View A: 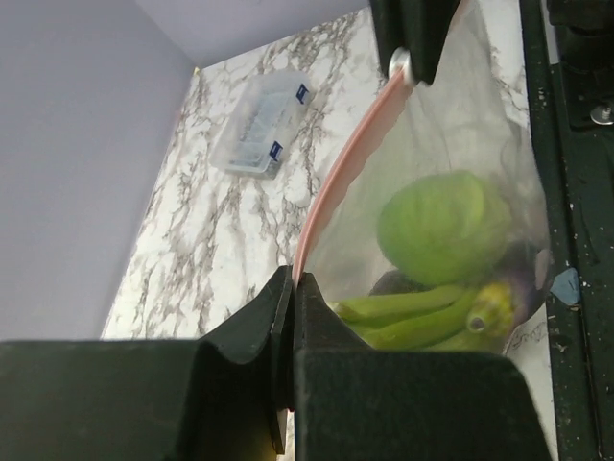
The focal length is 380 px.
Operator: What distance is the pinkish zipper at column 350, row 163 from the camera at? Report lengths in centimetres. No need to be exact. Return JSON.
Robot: {"value_cm": 14}
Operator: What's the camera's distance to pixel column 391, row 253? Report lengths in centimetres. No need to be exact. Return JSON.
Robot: {"value_cm": 18}
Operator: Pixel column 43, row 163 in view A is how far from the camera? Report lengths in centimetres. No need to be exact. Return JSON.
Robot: {"value_cm": 64}
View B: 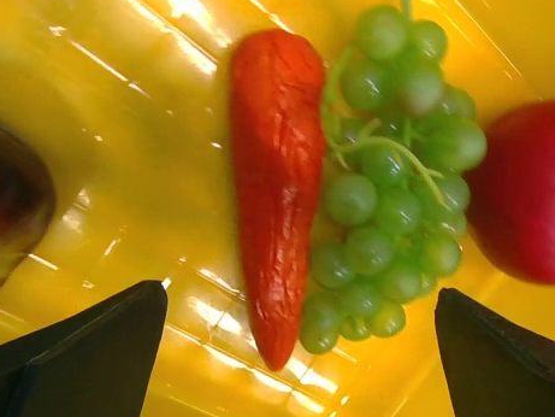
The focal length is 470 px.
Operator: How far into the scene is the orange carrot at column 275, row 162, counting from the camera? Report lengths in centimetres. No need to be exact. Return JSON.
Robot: {"value_cm": 17}
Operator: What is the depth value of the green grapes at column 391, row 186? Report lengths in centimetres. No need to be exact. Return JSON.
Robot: {"value_cm": 17}
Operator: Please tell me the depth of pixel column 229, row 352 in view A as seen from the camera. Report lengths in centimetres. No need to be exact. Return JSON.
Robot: {"value_cm": 7}
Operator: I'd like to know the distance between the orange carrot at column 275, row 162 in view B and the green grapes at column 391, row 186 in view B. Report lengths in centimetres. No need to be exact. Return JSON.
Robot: {"value_cm": 4}
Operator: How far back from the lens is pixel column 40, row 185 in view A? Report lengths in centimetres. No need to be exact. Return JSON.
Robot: {"value_cm": 63}
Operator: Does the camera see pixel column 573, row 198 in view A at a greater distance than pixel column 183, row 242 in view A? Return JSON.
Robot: {"value": false}
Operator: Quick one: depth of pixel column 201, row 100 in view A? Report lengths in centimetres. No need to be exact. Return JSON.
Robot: {"value_cm": 87}
